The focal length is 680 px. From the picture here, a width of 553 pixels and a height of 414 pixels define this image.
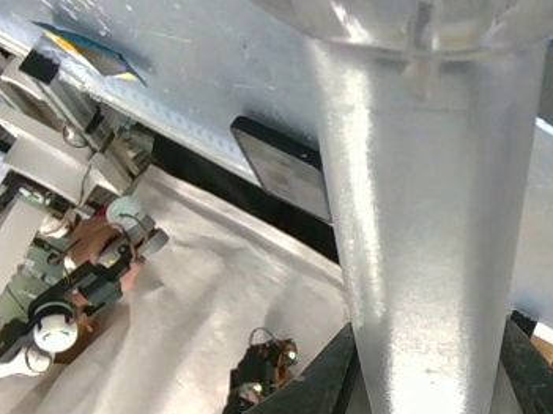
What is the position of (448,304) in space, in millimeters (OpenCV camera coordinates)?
(26, 15, 99)

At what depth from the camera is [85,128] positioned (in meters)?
0.84

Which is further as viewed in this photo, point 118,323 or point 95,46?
point 118,323

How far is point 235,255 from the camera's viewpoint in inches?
38.96

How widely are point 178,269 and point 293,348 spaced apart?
197 mm

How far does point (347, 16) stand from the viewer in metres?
0.07

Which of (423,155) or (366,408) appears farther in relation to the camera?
(366,408)

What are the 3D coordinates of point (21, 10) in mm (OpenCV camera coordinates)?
(-195, -155, 606)

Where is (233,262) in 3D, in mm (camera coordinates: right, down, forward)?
(-55, 78, 990)

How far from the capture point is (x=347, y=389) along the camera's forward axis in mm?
100

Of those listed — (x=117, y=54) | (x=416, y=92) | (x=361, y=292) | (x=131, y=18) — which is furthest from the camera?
(x=117, y=54)

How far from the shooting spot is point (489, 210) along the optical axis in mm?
87

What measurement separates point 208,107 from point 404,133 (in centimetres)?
51.2

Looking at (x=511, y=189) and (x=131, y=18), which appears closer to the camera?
(x=511, y=189)

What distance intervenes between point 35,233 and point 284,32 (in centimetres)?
71.3

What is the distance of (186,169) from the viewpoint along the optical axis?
961mm

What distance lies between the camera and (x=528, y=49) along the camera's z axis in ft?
0.23

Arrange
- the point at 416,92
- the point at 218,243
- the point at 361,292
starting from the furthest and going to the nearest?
the point at 218,243 > the point at 361,292 > the point at 416,92

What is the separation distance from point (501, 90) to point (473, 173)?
0.01 m

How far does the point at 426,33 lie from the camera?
0.07 m

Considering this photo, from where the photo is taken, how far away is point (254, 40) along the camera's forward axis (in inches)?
16.08

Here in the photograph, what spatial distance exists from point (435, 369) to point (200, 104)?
0.49 metres
